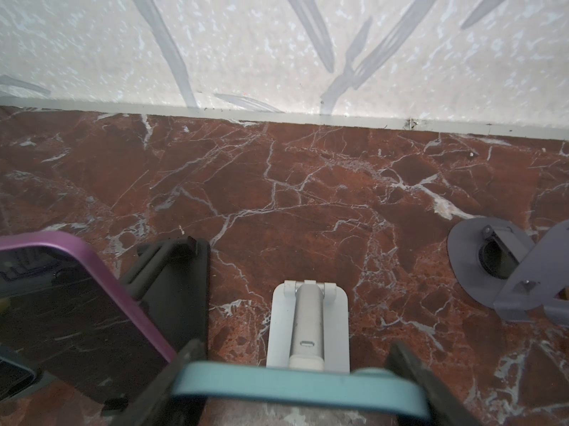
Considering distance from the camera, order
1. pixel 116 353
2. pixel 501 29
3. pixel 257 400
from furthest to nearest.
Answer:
pixel 501 29 → pixel 116 353 → pixel 257 400

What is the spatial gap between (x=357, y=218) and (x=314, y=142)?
0.359ft

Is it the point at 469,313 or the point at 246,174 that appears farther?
the point at 246,174

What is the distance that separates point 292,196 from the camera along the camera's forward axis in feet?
0.885

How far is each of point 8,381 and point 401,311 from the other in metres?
0.301

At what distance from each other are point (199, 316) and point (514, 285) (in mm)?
249

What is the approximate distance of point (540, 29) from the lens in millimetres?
226

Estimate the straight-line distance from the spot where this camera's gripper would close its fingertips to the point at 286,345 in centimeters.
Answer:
11.8

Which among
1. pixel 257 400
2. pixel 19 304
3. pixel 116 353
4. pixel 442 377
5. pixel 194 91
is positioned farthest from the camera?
pixel 194 91

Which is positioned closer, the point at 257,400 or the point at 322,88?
the point at 257,400

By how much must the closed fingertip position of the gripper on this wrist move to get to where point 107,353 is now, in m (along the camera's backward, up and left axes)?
(-0.048, -0.025, 0.104)

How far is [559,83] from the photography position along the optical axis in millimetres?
259

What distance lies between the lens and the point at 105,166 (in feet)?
1.038

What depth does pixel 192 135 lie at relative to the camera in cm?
32.6

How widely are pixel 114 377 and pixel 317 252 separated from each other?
0.573 feet

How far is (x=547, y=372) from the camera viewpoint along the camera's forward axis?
0.179m

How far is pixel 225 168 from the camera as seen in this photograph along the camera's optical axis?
0.973 feet

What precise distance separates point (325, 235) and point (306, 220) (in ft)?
0.083

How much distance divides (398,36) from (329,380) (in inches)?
12.19

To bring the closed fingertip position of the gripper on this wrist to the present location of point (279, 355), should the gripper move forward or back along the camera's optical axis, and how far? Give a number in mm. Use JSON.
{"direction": "forward", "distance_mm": 103}

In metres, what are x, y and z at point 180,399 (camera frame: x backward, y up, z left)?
(-0.071, -0.051, 0.030)

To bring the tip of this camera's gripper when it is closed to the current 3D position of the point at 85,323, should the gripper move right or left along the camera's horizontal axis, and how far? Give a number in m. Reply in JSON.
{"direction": "left", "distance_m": 0.102}

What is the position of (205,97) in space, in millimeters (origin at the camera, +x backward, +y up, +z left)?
(-361, 159, 117)

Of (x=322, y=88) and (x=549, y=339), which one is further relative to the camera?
(x=322, y=88)

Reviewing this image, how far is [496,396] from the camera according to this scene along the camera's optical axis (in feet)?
0.576

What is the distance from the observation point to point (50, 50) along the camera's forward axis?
0.342m

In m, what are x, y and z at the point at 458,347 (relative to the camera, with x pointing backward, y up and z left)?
(-0.192, -0.103, -0.144)
